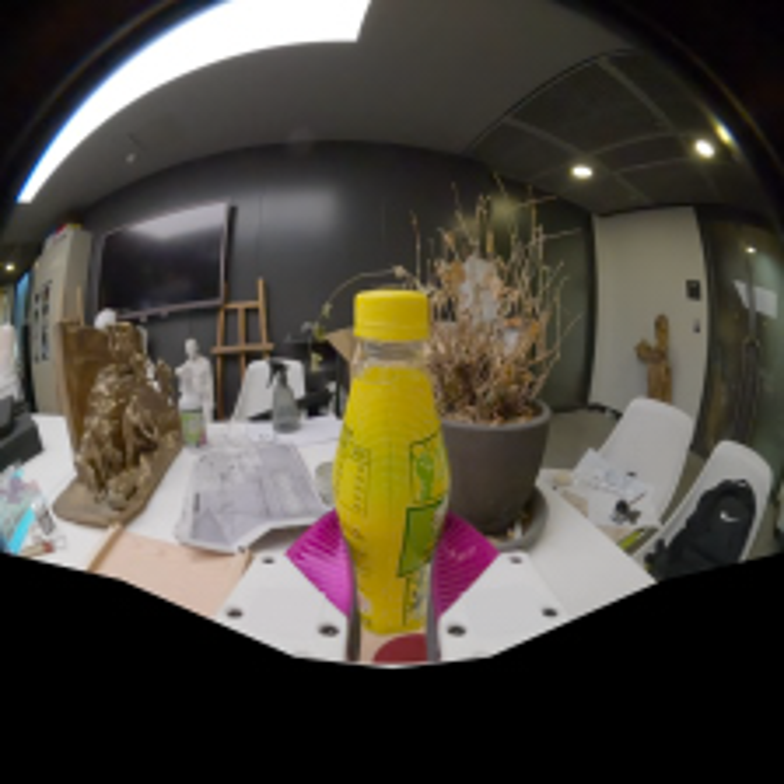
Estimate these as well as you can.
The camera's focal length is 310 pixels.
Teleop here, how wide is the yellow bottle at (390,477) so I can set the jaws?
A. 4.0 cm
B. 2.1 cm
A.
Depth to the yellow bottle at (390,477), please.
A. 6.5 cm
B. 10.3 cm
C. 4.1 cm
B.
